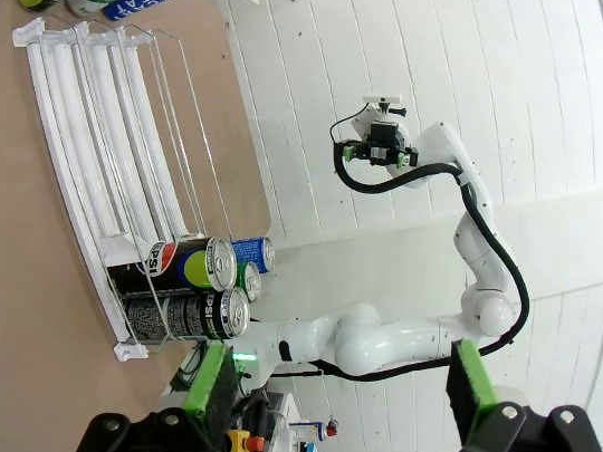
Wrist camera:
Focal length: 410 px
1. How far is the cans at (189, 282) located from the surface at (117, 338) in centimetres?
13.0
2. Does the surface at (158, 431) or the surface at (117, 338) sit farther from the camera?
surface at (117, 338)
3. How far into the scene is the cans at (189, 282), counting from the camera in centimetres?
38.0
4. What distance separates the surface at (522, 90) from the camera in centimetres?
162.7
